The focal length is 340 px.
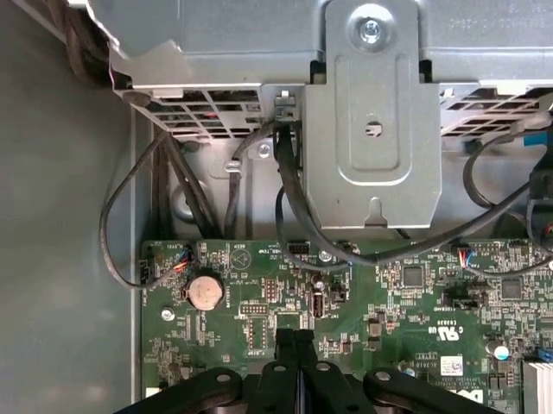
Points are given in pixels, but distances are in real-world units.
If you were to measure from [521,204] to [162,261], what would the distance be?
0.216 meters

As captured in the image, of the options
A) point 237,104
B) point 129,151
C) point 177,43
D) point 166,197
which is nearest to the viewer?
point 177,43

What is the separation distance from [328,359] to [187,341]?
0.279ft

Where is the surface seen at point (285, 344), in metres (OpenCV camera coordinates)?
(0.004, 0.052, 0.133)

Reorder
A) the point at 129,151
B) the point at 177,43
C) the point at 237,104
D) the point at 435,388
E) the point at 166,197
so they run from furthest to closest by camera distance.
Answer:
the point at 166,197
the point at 129,151
the point at 237,104
the point at 177,43
the point at 435,388

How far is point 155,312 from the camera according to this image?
0.206 metres

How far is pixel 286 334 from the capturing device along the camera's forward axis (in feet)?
0.468

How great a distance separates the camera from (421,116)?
12.3 cm

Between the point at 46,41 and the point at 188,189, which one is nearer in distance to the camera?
the point at 46,41

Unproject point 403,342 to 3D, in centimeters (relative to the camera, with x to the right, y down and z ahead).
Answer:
(7.6, 7.8, 20.2)

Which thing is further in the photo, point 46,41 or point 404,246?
point 404,246

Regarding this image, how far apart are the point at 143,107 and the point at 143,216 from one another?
0.260ft

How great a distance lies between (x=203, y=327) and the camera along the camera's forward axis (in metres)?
0.205

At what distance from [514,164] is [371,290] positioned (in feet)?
0.406

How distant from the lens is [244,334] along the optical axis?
0.670 ft

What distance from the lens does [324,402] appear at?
8.9 centimetres

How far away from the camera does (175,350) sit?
0.205m

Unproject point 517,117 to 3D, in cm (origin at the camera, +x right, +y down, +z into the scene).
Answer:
(12.2, -4.7, 17.0)

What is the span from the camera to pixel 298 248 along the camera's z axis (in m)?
0.202

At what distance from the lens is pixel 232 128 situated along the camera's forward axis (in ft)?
0.617

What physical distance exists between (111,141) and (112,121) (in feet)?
0.037

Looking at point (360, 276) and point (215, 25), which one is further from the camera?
point (360, 276)

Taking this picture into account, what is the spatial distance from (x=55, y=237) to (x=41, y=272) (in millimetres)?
15
